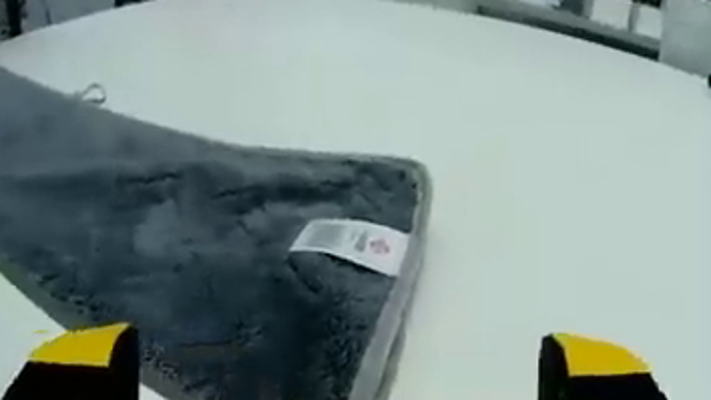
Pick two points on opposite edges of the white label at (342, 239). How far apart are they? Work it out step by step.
Real size ≈ 5.2 cm
Endpoints: (301, 229), (406, 256)
Size in pixels = √((406 − 301)² + (256 − 229)²) = 108 px
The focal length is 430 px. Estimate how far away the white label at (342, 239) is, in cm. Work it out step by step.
Depth = focal length × real size ÷ size in pixels = 430 × 5.2 ÷ 108 = 20.7 cm
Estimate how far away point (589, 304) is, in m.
0.19
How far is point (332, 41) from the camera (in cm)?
64.4
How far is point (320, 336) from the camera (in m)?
0.15
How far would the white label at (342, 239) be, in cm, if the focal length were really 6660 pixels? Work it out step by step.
Depth = focal length × real size ÷ size in pixels = 6660 × 5.2 ÷ 108 = 320.7 cm
